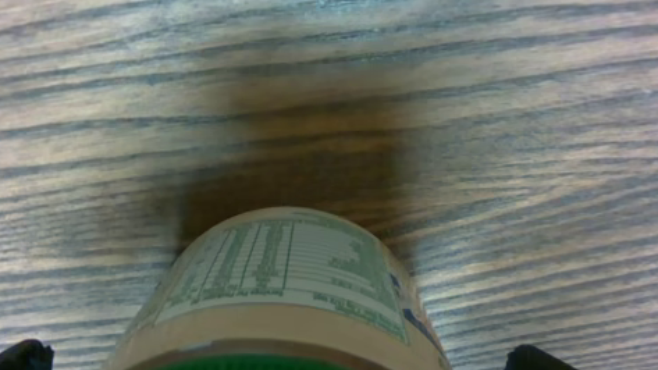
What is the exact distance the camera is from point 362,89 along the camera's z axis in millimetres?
105

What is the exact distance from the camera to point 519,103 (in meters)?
0.11

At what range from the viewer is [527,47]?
0.10 metres

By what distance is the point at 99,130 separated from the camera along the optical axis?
0.10 metres

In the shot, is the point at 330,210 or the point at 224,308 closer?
the point at 224,308

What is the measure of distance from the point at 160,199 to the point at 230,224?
0.02 metres

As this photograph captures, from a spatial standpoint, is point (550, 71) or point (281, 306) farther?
point (550, 71)

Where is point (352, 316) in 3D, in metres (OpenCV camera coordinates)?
(0.004, 0.021, 0.071)

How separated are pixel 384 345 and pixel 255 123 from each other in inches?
2.38

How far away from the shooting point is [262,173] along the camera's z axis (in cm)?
11.0

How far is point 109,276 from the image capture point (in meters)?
0.12

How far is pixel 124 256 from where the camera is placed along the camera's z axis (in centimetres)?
11.4

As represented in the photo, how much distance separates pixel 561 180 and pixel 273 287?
78 millimetres

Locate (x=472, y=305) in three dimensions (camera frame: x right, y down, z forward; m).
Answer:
(0.037, 0.032, 0.121)

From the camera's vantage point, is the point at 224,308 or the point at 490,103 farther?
the point at 490,103

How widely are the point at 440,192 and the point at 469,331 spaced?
0.132ft

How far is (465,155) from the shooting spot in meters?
0.11

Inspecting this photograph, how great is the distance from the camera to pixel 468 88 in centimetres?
10.6

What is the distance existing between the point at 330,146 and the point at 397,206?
0.88 inches

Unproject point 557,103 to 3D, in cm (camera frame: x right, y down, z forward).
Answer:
(5.2, -1.8, 10.8)
